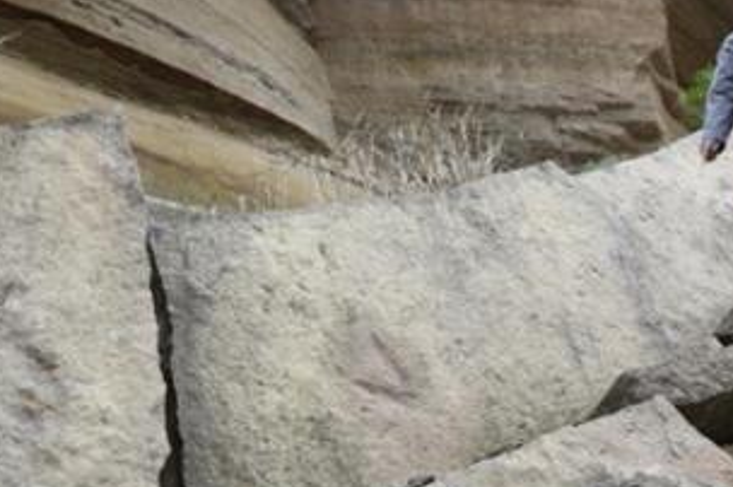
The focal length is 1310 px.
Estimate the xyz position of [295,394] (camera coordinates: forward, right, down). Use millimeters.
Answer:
(3620, -198, 417)

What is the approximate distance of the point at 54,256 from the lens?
326 cm

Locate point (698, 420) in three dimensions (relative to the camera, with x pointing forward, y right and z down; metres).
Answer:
(3.51, 0.86, 0.46)

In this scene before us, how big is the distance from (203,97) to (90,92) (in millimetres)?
960

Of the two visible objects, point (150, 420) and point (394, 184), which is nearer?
point (150, 420)

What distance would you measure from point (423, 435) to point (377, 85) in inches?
246

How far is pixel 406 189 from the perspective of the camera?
632cm

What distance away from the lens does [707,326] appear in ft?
15.6

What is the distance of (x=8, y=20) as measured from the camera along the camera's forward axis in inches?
263

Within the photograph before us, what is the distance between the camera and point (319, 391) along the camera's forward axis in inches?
144

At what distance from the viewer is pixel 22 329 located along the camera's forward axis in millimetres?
3086

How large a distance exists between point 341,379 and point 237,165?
3814 mm

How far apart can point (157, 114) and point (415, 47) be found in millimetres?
3206

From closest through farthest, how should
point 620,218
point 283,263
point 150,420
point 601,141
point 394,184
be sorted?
point 150,420 < point 283,263 < point 620,218 < point 394,184 < point 601,141

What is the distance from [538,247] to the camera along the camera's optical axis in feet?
15.0

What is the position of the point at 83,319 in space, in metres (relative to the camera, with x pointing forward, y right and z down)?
(3.20, -0.70, 0.19)

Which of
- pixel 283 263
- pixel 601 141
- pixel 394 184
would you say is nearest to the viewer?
pixel 283 263

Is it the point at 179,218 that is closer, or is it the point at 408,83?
the point at 179,218

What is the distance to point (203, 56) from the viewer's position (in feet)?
25.3

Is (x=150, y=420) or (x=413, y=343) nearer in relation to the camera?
(x=150, y=420)

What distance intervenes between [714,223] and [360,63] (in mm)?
4788

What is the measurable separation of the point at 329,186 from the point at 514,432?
12.0ft

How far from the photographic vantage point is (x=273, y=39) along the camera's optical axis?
8.78 metres
